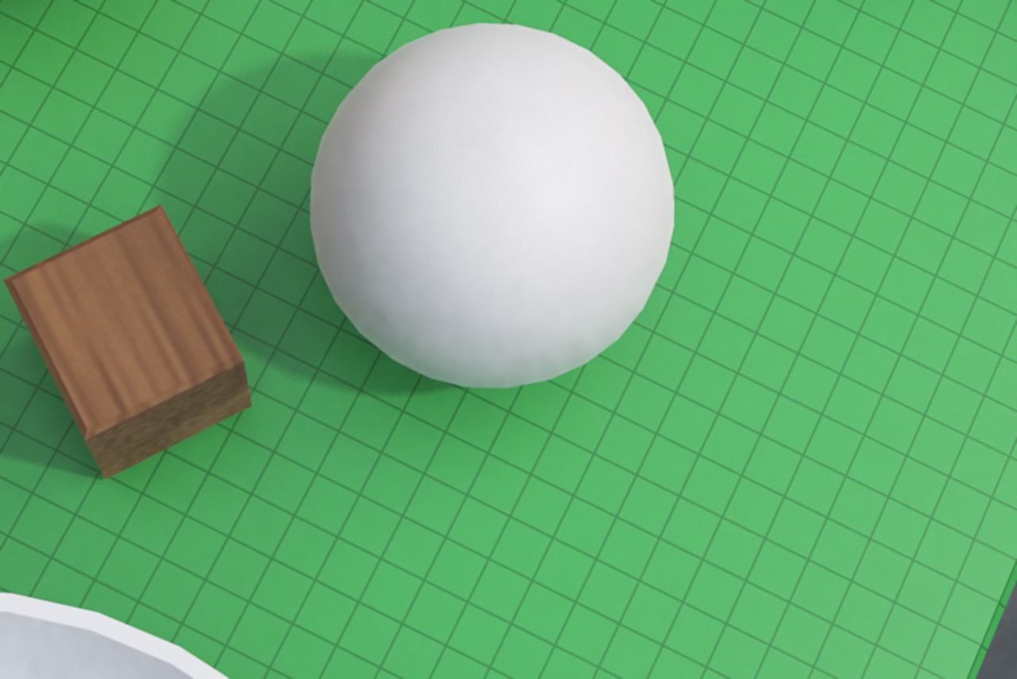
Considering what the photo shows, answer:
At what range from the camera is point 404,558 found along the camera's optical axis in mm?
402

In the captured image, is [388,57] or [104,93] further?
[104,93]

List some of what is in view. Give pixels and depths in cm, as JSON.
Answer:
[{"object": "ball", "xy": [491, 205], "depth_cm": 35.4}]

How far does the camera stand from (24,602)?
347 mm

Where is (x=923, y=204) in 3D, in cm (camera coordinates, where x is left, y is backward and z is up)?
(-8.5, -43.0, 2.7)

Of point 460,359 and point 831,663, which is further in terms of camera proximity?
point 831,663

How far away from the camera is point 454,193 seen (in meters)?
0.354

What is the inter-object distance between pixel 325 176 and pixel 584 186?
0.047 meters

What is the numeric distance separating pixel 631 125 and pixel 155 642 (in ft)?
0.394

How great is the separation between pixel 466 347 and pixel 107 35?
0.373 feet

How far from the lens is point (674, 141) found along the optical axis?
0.429 meters

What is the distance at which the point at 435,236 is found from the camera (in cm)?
35.6

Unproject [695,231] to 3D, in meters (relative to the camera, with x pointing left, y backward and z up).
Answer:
(-0.038, -0.424, 0.022)

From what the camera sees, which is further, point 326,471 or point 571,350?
point 326,471

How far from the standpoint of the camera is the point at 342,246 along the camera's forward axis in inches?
14.49

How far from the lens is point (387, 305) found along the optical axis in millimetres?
366

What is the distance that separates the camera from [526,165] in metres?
0.354

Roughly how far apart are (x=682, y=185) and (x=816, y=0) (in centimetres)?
5.1
